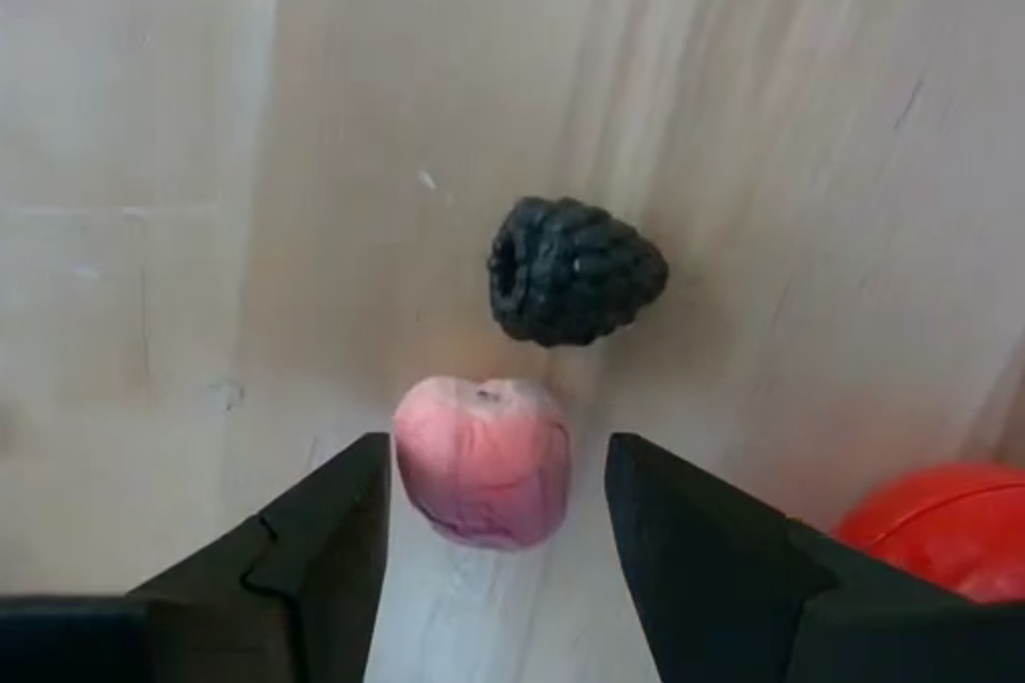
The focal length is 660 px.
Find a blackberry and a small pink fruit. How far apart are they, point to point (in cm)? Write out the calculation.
Blackberry: pixel (575, 271), depth ≈ 9.8 cm
Small pink fruit: pixel (484, 459), depth ≈ 10.5 cm
Gap in the image plane ≈ 3.2 cm
Depth gap = 10.5 - 9.8 = 0.7 cm
Distance = √(gap in the image plane² + depth gap²) = √(3.2² + 0.7²) = 3.3 cm
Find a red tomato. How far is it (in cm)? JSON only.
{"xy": [971, 528], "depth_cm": 10.4}
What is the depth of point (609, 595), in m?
0.136
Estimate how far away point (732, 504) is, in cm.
7.8
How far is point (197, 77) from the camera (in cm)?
10.6
